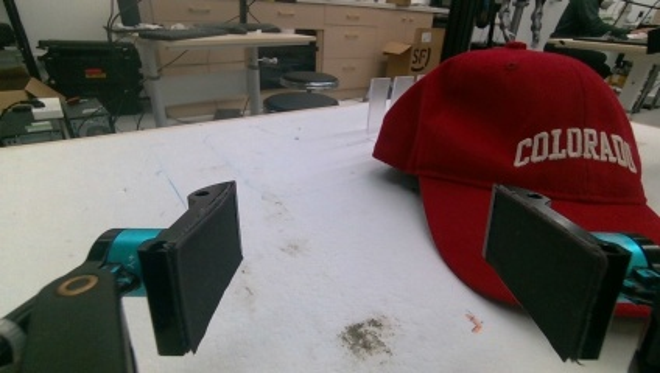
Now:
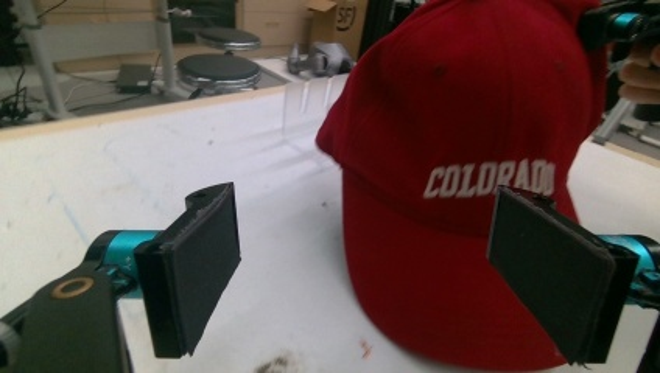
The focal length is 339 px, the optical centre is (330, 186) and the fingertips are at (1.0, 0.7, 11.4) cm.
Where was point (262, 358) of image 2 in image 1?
[353, 317]
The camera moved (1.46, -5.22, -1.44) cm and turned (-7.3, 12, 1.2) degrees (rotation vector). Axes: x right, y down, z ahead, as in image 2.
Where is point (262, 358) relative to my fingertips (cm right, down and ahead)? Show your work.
In image 1: (353, 317)
Lens distortion: small
Without the rotation = (353, 317) rotated by (7.3, -12, -1.2) degrees = (284, 270)
Parallax in y = 270 - 358 = -88 px
Pixels from centre = 270 - 186 = 84 px
Depth = (focal length * move down - pixels from centre * move ahead) / parallax = (339 * (-5.22) - 84 * (-1.44)) / (-88) = (-1769.58 - (-120.96)) / (-88) = -1648.62 / (-88) = 18.7 cm
Right of the camera = (x - centre x) * depth / focal length = (262 - 330) * 18.7 / 339 = -3.8 cm
Down from the camera = (y - centre y) * depth / focal length = (358 - 186) * 18.7 / 339 = 9.5 cm
From the fingertips = (right, down, depth) - fingertips = (-3.8, 9.5, 18.7) - (1.0, 0.7, 11.4) = (-4.8, 8.8, 7.3) cm
Between the fingers? no
